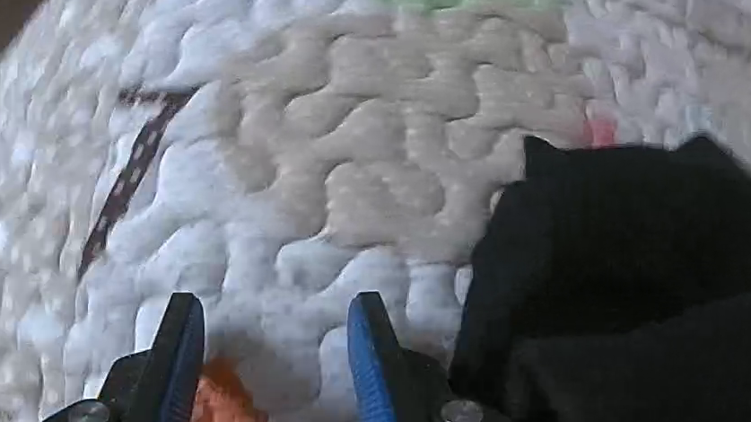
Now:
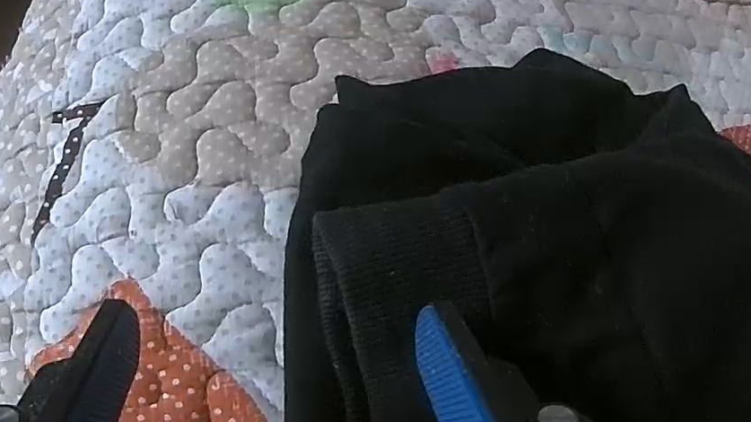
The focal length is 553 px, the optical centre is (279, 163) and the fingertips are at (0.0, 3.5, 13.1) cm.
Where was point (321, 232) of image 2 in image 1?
[539, 370]
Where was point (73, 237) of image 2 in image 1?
[140, 281]
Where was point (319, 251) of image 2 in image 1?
[525, 391]
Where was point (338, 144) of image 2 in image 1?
[549, 244]
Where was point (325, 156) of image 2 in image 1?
[528, 259]
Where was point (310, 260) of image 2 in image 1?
[497, 393]
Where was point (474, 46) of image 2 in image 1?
[628, 106]
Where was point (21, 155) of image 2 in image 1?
[67, 141]
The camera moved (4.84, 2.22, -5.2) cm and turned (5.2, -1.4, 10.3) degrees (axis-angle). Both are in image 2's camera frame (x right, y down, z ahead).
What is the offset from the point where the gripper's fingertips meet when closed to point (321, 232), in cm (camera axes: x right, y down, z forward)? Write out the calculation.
Same point in image 1: (539, 370)
Lens distortion: too large to triangulate
Depth ≈ 13.8 cm
Right of the camera = (x − centre x) × depth / focal length = (321 − 279) × 13.8 / 553 = 1.0 cm
Down from the camera = (y − centre y) × depth / focal length = (232 − 163) × 13.8 / 553 = 1.7 cm
Offset = (right, down, depth) − fingertips = (1.0, 1.7, 13.8) − (0.0, 3.5, 13.1) = (1.0, -1.8, 0.7) cm
Between the fingers? maybe
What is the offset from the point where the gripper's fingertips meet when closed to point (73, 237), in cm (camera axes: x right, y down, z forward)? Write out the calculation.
Same point in image 1: (140, 281)
Lens distortion: small
Corrected for the turn = (140, 281) rotated by (-5.2, 1.4, -10.3) degrees = (179, 356)
Parallax in y = 356 − 237 = 119 px
Pixels from centre = 356 − 163 = 193 px
Depth = (focal length × move down − pixels from centre × move ahead) / parallax = (553 × 2.22 − 193 × (-5.2)) / 119 = (1227.66 − (-1003.6)) / 119 = 2231.26 / 119 = 18.8 cm
Right of the camera ≈ -7.4 cm
Down from the camera ≈ 2.7 cm
Offset = (right, down, depth) − fingertips = (-7.4, 2.7, 18.8) − (0.0, 3.5, 13.1) = (-7.4, -0.8, 5.7) cm
Between the fingers? no
